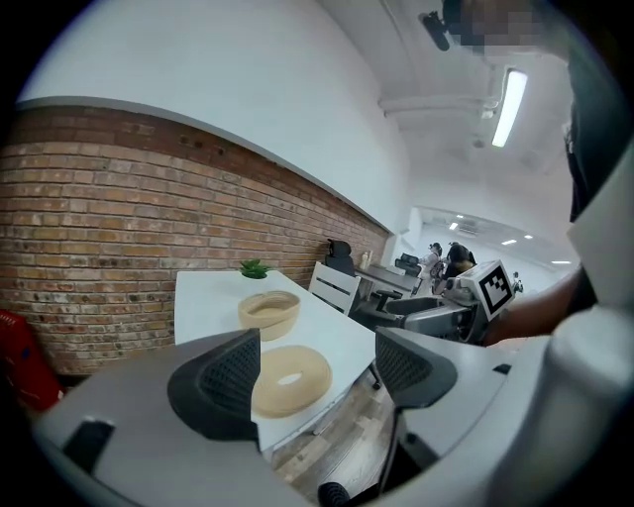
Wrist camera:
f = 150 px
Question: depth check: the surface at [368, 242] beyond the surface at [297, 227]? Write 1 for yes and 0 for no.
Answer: 1

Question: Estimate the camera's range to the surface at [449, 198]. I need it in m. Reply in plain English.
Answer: The distance from the camera to the surface at [449, 198] is 2.23 metres.

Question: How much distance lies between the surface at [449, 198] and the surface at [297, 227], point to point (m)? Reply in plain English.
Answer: The distance from the surface at [449, 198] to the surface at [297, 227] is 2.98 metres.

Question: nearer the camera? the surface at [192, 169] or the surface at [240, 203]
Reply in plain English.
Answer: Comparing how far the surface at [192, 169] and the surface at [240, 203] are from the camera, the nearer is the surface at [192, 169].

